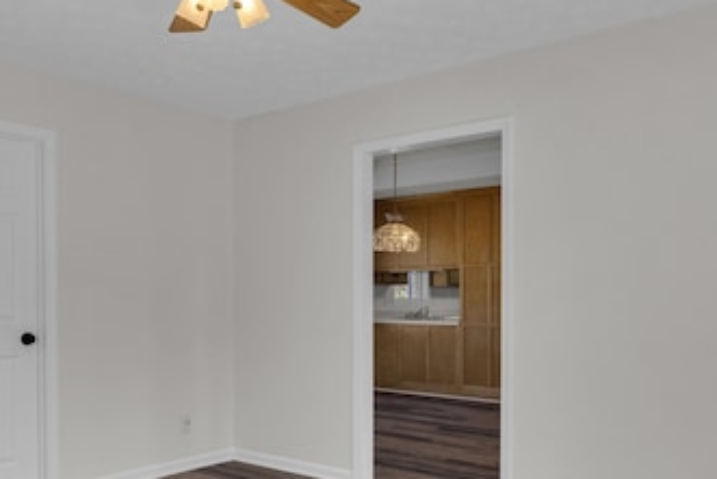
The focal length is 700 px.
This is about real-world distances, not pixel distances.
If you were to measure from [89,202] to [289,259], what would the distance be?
1329mm

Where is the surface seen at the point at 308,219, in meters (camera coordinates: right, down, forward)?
(-0.34, -0.12, 4.68)

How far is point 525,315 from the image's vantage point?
3.69m

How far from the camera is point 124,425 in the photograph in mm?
4251

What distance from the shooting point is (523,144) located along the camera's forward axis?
378 centimetres

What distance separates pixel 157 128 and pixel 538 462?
312cm

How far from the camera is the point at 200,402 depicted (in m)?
4.74

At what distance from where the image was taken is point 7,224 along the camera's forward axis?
385 centimetres

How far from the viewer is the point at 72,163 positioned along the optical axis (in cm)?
412

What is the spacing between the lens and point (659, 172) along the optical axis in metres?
3.37

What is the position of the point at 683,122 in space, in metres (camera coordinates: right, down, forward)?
(1.48, -0.52, 3.33)

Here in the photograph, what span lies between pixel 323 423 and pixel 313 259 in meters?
1.09

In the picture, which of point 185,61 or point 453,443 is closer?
point 185,61

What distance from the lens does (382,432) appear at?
6.10m

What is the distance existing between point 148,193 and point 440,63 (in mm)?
1997

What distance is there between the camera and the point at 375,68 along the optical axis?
409 cm

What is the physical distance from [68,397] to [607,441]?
2997 millimetres

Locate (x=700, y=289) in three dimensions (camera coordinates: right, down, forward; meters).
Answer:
(1.54, 0.24, 3.20)

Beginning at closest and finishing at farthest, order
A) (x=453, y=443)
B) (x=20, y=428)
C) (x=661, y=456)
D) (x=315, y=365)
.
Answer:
(x=661, y=456) < (x=20, y=428) < (x=315, y=365) < (x=453, y=443)

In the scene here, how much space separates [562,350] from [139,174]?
2.79 meters

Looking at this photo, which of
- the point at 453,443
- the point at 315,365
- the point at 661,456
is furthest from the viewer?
the point at 453,443

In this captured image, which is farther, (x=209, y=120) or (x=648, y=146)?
(x=209, y=120)
